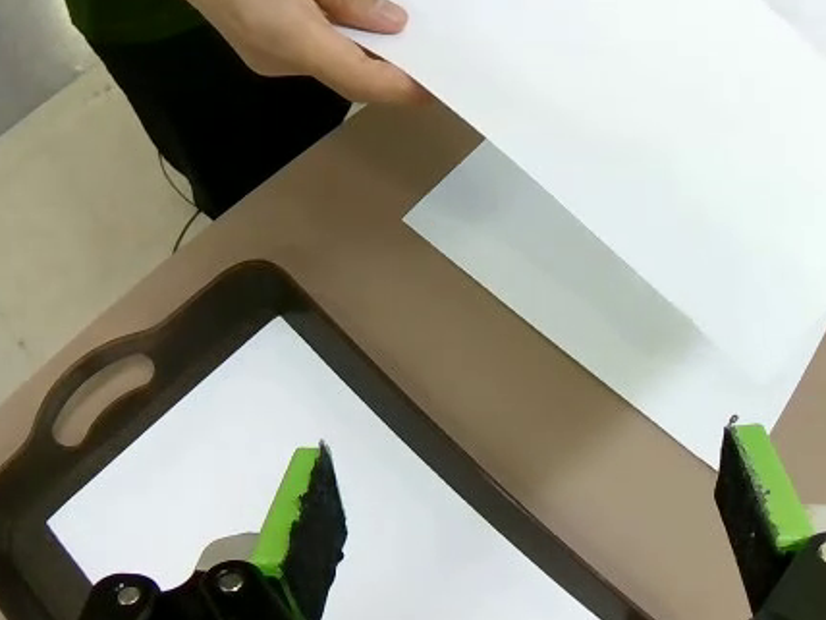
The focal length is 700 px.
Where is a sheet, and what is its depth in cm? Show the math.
Pixel: (485, 217)
Edge pixels: (423, 200), (793, 393)
Span in the image = sqrt((793 - 423)**2 + (393 - 200)**2) = 417 px
Physical span ~ 30.4 cm
Distance from the camera = focal length * physical span / span in the image = 700 * 30.4 / 417 = 51.0 cm
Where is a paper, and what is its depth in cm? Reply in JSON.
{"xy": [435, 601], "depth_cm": 37.2}
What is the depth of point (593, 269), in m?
0.488
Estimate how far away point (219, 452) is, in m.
0.389
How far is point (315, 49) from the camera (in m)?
0.274
